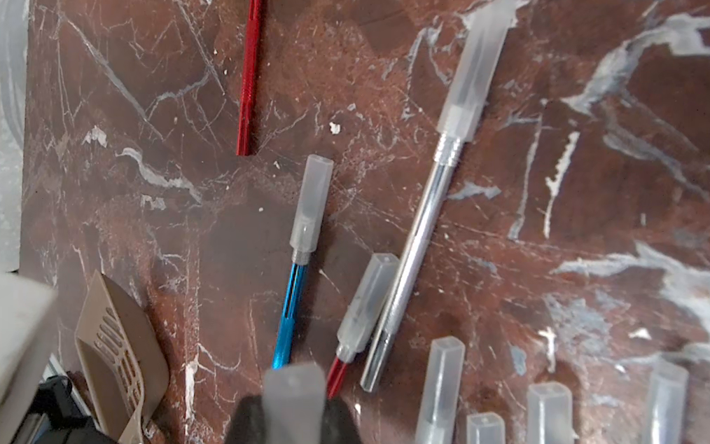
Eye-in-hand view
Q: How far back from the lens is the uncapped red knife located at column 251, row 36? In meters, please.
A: 0.228 meters
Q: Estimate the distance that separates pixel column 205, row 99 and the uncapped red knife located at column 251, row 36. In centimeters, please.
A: 5.8 centimeters
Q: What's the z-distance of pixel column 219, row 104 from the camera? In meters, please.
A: 0.260 meters
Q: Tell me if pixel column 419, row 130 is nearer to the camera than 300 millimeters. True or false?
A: true
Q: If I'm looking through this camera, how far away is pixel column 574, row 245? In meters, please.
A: 0.157 meters
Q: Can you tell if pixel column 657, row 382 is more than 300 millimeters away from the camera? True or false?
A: false
